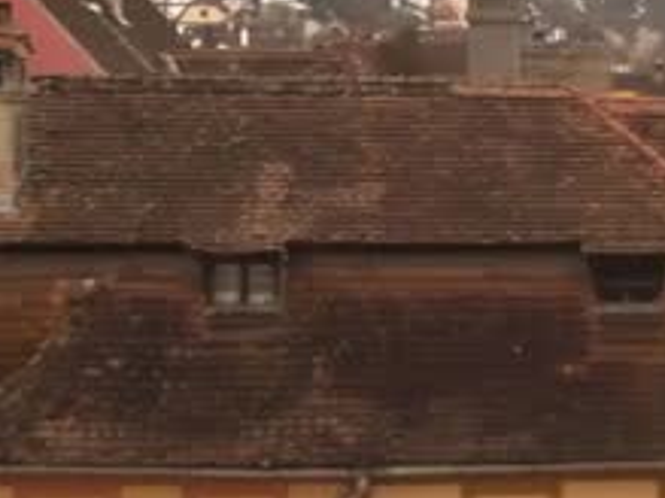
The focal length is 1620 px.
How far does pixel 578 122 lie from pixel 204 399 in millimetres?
4831

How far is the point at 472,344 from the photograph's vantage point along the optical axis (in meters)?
14.9

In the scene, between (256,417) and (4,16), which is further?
(4,16)

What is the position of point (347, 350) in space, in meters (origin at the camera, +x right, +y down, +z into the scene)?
(0.14, 0.93, 14.84)

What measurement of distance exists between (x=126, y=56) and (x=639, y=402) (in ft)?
65.9

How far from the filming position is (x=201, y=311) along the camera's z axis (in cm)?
1516

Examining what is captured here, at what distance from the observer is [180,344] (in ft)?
49.1

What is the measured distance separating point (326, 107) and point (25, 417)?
14.5 feet

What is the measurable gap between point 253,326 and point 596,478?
3.43m

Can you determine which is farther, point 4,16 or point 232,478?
point 4,16

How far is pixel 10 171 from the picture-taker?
15599 mm

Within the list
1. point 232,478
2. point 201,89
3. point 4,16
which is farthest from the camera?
point 4,16

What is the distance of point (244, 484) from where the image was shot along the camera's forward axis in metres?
14.4

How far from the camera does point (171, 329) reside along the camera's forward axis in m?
15.1

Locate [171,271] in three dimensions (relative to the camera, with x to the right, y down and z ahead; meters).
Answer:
(-1.48, 0.21, 15.29)

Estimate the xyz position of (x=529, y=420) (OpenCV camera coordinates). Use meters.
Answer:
(1.76, 1.54, 14.39)

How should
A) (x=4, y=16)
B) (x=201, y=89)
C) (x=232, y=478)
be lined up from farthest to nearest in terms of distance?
(x=4, y=16) → (x=201, y=89) → (x=232, y=478)

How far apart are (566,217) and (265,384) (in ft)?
10.6

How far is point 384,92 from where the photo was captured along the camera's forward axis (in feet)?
54.9

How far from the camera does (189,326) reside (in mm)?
15077

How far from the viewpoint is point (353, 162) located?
1591cm

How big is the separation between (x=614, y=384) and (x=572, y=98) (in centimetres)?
347
